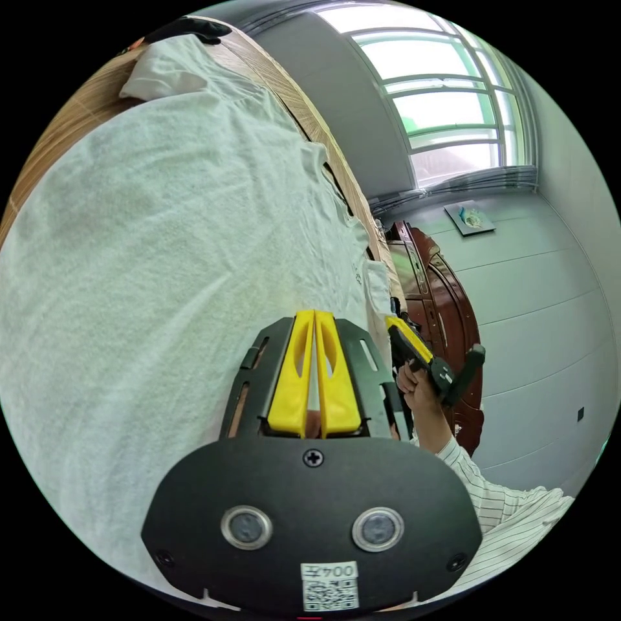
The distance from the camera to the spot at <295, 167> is 30.6 centimetres.
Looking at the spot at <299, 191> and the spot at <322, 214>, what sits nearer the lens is the spot at <299, 191>.
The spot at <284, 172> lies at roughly 26.8 centimetres from the camera.
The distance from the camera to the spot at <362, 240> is 69.1 centimetres.
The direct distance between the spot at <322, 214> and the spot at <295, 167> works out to 12.4 centimetres.
